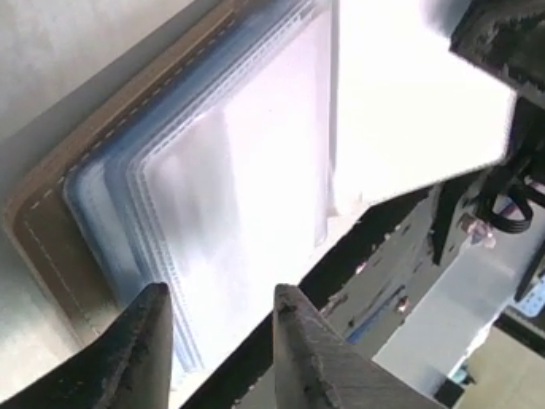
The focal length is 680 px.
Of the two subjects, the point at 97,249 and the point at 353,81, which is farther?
the point at 353,81

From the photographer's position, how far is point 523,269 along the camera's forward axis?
781 mm

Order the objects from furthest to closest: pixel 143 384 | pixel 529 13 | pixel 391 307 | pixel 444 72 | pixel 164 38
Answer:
pixel 391 307, pixel 444 72, pixel 529 13, pixel 164 38, pixel 143 384

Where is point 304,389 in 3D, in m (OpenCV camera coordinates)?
(0.004, 0.024, 0.089)

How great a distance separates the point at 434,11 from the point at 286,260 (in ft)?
0.255

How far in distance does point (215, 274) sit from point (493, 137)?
0.419 feet

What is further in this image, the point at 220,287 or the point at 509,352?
the point at 509,352

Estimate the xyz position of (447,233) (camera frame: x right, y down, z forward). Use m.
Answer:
(0.088, 0.015, 0.352)

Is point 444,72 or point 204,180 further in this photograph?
point 444,72

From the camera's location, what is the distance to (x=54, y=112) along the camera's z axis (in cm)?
11.2

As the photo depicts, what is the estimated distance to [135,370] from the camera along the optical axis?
3.71 inches

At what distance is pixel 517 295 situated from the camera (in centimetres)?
90.4

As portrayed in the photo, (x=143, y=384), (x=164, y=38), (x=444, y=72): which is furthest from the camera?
(x=444, y=72)

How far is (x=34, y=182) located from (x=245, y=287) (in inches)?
3.18

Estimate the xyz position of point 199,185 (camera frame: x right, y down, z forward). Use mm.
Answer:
(-15, -4, 141)

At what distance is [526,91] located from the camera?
177mm

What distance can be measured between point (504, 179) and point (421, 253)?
0.063 metres

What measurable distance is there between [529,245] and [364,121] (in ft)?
1.933

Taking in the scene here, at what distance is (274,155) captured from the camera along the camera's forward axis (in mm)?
160

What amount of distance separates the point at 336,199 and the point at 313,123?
42mm

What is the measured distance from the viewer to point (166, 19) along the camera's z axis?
0.122 meters

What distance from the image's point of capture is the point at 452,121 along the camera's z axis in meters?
0.221

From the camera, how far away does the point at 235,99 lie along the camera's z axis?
13.7 cm
